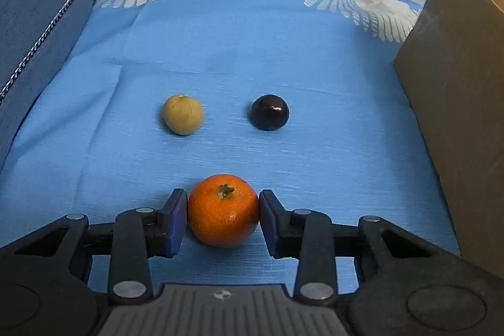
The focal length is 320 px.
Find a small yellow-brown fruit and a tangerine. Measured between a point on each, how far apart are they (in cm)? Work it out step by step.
Small yellow-brown fruit: pixel (184, 115), depth ≈ 20.1 cm
Tangerine: pixel (223, 209), depth ≈ 14.0 cm
Offset in the image plane ≈ 5.0 cm
Depth offset = 20.1 - 14.0 = 6.1 cm
Straight-line distance = √(offset in the image plane² + depth offset²) = √(5.0² + 6.1²) = 7.9 cm
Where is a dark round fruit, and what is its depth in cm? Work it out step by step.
Position in the image: (269, 111)
Opposite edges: (249, 112), (289, 112)
Size in pixels = 289 - 249 = 40 px
True size ≈ 2.9 cm
Distance from the camera = focal length · true size / size in pixels = 320 · 2.9 / 40 = 23.2 cm
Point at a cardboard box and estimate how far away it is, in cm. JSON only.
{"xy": [490, 134], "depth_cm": 16.9}
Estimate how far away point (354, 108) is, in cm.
25.8
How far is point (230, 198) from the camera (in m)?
0.143
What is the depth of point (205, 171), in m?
0.195
